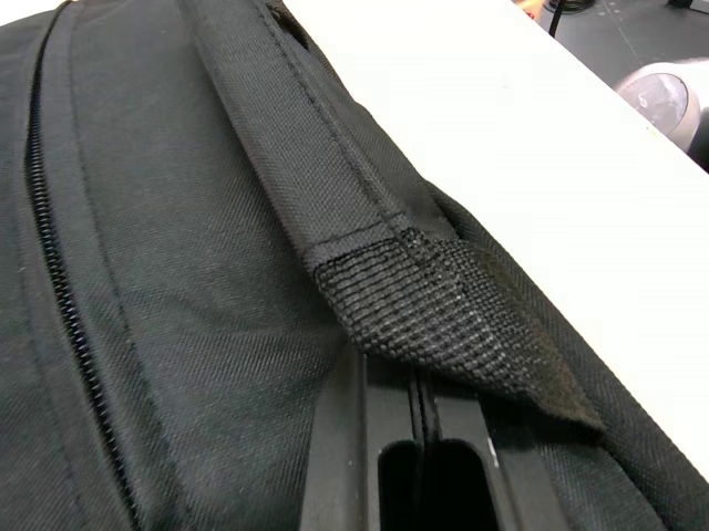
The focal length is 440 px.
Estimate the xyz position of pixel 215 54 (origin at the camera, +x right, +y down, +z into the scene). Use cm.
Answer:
(-3.4, -5.1, 10.4)

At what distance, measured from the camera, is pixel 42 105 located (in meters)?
0.14

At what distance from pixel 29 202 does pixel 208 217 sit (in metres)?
0.05

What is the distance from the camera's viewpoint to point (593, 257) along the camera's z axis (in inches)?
4.87

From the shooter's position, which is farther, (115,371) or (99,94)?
(99,94)

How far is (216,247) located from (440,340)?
63 millimetres

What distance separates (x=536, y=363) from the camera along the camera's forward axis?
6.6 centimetres

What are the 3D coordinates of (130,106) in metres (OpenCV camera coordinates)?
(-0.072, -0.050, 0.137)

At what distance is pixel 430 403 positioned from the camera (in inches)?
2.47

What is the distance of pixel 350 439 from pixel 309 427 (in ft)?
0.07

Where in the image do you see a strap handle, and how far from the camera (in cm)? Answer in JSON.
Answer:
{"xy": [443, 310], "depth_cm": 6.5}

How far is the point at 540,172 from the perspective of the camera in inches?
5.68

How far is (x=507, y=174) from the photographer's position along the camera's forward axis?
0.14 metres

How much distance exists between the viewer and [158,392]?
8.1 centimetres

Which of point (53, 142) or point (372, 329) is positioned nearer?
point (372, 329)

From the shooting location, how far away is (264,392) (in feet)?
0.27

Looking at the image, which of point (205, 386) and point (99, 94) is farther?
point (99, 94)
